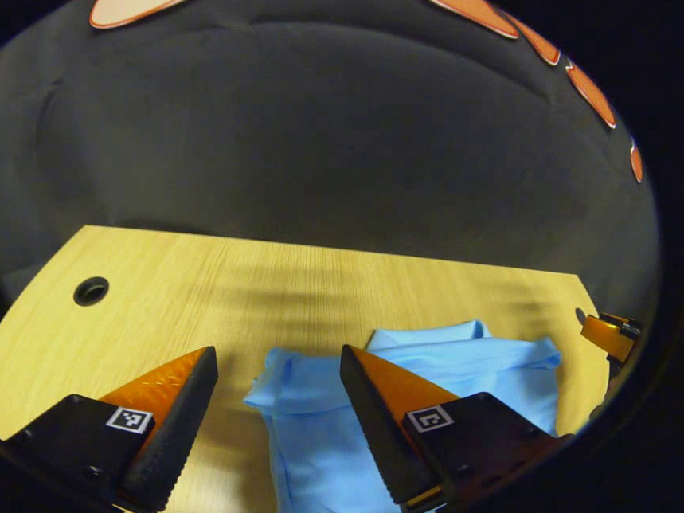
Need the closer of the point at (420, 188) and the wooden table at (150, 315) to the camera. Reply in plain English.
Going with the wooden table at (150, 315).
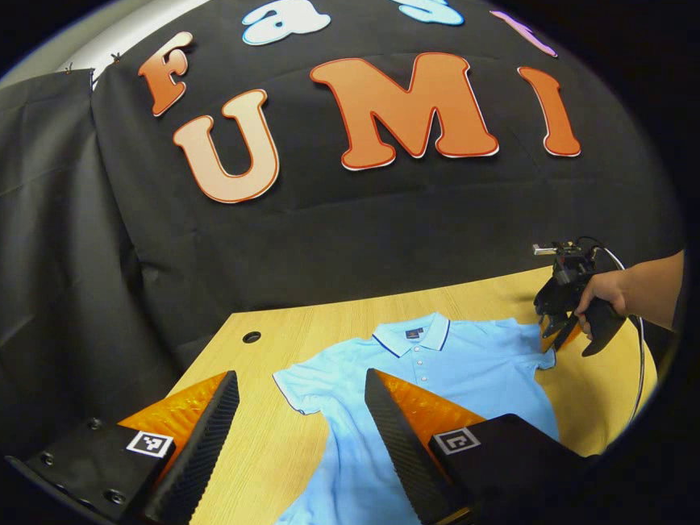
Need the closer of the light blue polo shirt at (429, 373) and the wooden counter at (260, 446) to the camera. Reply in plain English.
Going with the wooden counter.
